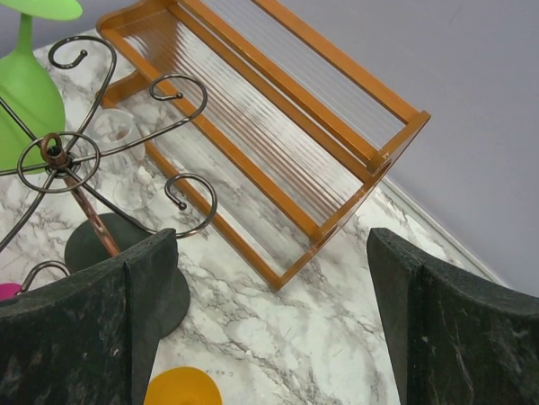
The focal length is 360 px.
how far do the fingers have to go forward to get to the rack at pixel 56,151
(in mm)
roughly 110mm
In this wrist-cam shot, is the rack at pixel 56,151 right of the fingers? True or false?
false
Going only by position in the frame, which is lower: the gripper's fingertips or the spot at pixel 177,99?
the gripper's fingertips
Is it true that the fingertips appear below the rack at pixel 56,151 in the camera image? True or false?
true
